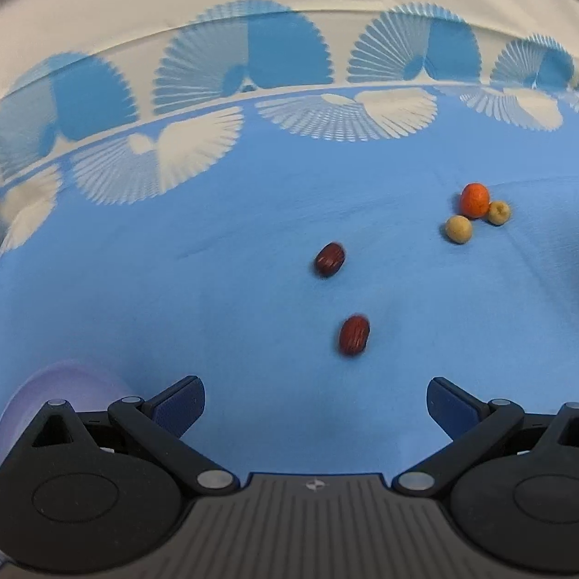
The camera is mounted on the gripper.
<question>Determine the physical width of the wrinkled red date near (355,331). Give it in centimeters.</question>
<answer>about 2.1 centimeters</answer>
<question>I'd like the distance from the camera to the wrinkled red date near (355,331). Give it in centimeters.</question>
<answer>about 25.2 centimeters</answer>
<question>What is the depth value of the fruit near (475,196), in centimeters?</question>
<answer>about 31.2 centimeters</answer>
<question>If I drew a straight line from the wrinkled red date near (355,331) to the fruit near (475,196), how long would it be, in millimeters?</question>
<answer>about 194 millimeters</answer>
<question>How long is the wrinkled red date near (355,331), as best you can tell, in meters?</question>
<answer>about 0.032 meters</answer>
